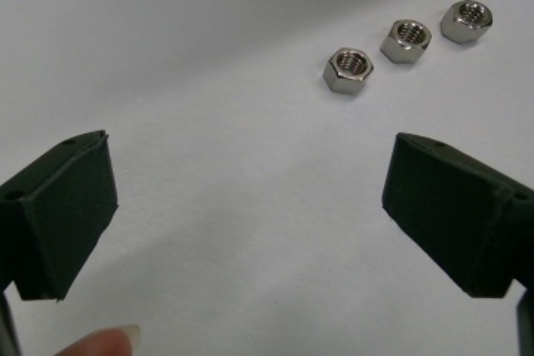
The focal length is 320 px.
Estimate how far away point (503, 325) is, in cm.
12.8
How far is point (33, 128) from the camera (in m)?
0.16
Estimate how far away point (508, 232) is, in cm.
6.3
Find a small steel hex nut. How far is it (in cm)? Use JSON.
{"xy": [407, 40], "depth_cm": 17.7}
